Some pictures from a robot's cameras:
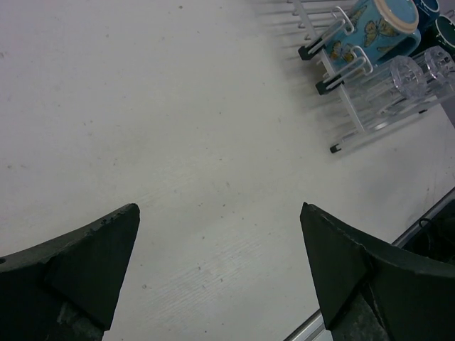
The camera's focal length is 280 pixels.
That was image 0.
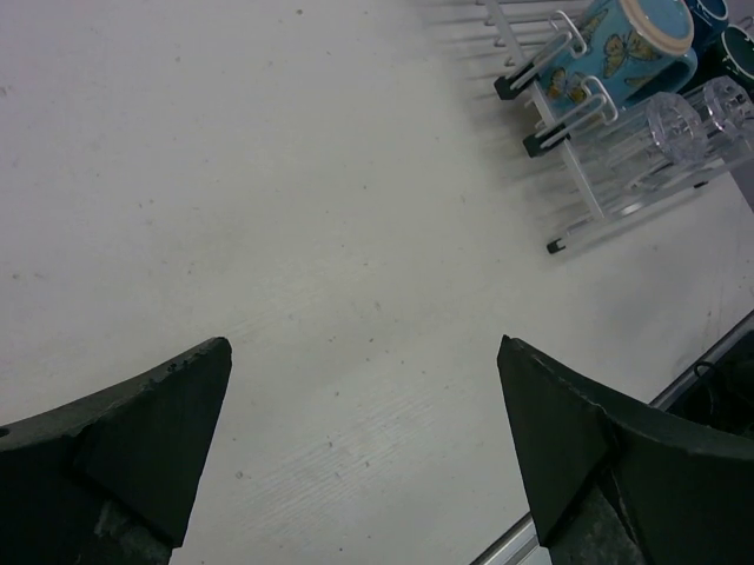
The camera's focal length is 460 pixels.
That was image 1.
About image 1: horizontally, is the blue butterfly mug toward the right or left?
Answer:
right
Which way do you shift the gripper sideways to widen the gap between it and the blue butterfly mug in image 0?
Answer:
left
